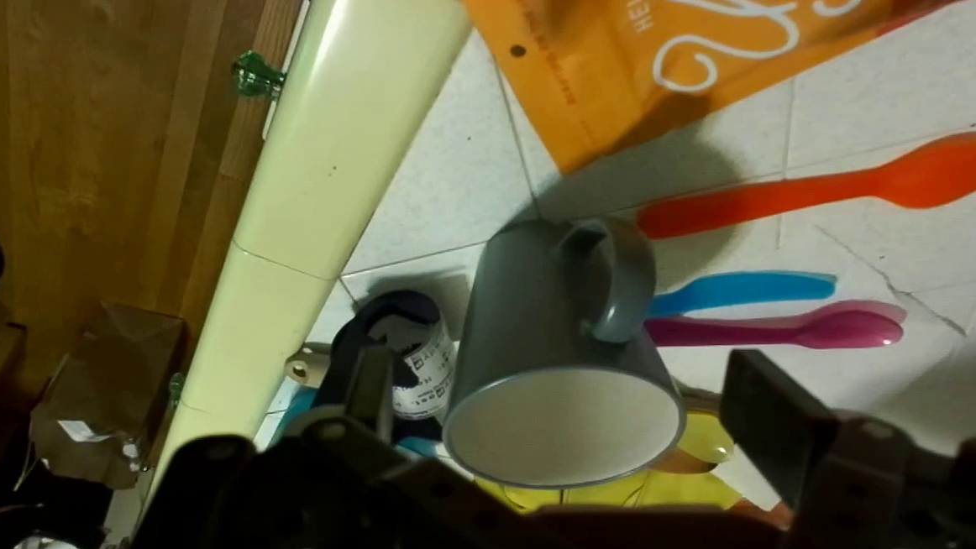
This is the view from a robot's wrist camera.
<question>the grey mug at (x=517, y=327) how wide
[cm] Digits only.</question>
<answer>7.9</answer>
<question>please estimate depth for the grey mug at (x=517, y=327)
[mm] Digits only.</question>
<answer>240</answer>
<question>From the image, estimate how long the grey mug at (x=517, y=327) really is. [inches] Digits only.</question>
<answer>4.8</answer>
